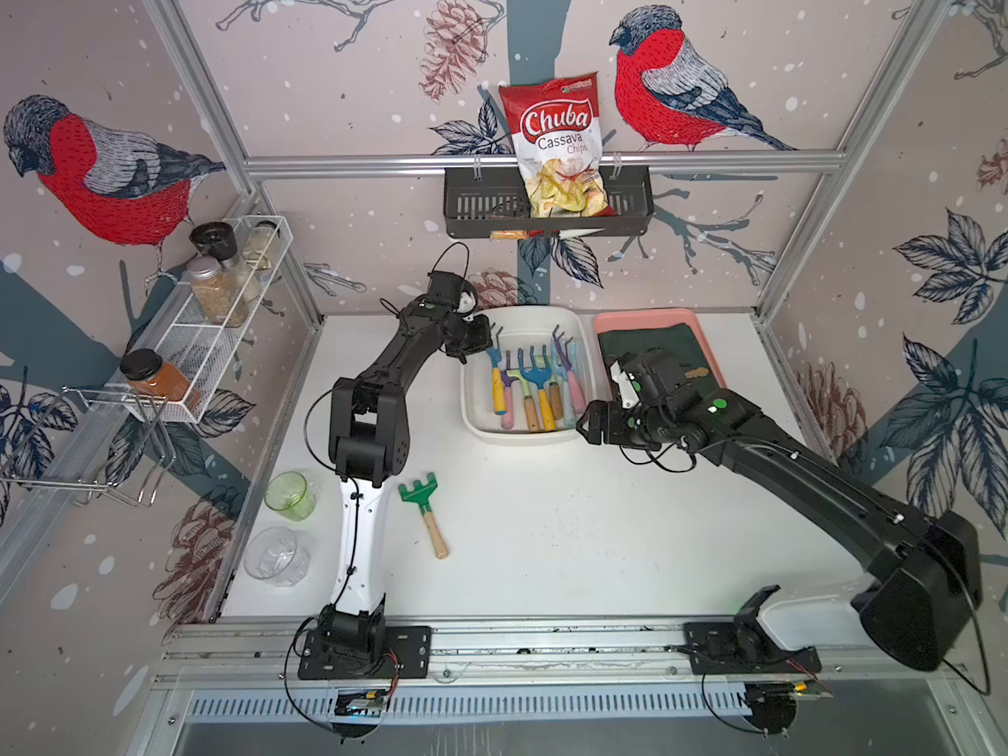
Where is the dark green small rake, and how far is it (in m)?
(420, 493), 0.921 m
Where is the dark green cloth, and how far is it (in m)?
(659, 347), 1.150 m
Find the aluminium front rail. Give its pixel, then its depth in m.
(568, 651), 0.760 m
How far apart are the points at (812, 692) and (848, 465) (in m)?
0.46
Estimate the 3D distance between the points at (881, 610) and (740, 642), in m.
0.29
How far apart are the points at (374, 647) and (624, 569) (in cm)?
42.7
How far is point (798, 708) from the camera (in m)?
0.70
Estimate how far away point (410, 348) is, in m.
0.70
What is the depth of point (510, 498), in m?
0.91
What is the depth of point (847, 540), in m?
0.46
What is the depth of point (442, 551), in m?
0.83
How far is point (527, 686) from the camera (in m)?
0.72
